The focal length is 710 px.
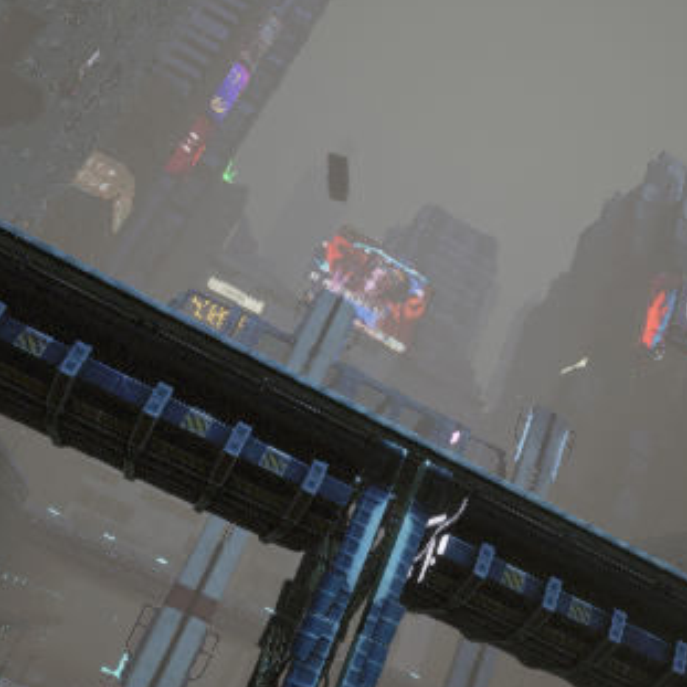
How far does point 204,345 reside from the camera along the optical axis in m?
11.5

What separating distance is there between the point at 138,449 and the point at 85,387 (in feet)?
4.04

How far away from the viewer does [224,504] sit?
460 inches

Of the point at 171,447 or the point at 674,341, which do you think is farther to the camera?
the point at 674,341

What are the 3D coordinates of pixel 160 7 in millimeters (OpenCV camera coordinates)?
(-17871, -32448, 72653)

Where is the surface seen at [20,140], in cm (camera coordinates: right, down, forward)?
(-2698, -1667, 6166)

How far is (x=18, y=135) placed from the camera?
61756mm

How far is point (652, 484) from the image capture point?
76.0m

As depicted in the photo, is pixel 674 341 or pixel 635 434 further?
pixel 635 434

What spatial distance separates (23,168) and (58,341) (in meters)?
56.5

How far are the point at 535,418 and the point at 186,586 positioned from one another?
21155 millimetres

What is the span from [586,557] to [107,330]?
8.66 metres

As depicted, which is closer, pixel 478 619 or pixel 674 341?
pixel 478 619

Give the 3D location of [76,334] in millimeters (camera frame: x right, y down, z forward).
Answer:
(-4062, -74, 10942)

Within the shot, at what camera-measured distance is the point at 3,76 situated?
6333cm

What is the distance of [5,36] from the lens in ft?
210

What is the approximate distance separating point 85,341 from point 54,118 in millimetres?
59423

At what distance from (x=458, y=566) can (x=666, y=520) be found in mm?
71078

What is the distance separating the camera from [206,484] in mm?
11276

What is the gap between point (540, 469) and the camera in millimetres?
39075

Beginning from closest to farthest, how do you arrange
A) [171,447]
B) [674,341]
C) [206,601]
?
[171,447], [206,601], [674,341]

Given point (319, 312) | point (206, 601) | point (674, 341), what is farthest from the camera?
point (674, 341)

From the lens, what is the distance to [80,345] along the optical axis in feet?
35.1
